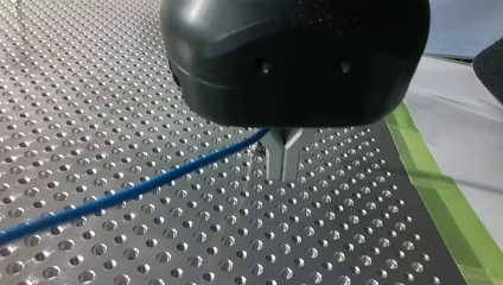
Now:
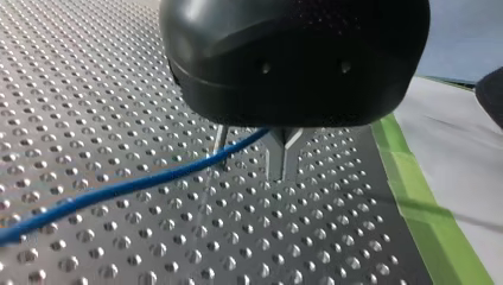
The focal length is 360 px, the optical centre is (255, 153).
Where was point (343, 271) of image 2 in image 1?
[370, 229]
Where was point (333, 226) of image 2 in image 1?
[358, 195]
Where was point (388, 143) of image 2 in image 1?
[397, 121]
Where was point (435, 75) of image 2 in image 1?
[435, 52]
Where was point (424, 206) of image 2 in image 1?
[430, 175]
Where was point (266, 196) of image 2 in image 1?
[301, 174]
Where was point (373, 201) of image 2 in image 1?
[388, 173]
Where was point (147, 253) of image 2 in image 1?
[222, 222]
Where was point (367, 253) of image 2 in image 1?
[387, 215]
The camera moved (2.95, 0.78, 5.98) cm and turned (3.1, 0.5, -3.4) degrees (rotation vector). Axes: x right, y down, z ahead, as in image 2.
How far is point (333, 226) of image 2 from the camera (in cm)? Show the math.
Same point in image 1: (358, 195)
Lens distortion: small
Corrected for the turn = (358, 195) rotated by (-3.1, -0.5, 3.4) degrees = (352, 221)
Disparity in x = 352 - 333 = 19 px
Pixels from centre = 352 - 255 = 97 px
Depth = (focal length × move right - pixels from centre × move ahead) / disparity = (360 × 2.95 - 97 × 5.98) / 19 = (1062 - 580.06) / 19 = 481.94 / 19 = 25.4 cm
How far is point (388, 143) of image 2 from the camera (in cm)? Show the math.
Same point in image 1: (397, 121)
Lens distortion: small
Corrected for the turn = (397, 121) rotated by (-3.1, -0.5, 3.4) degrees = (394, 149)
Disparity in x = 394 - 388 = 6 px, too small to triangulate
Depth ≈ 39.3 cm
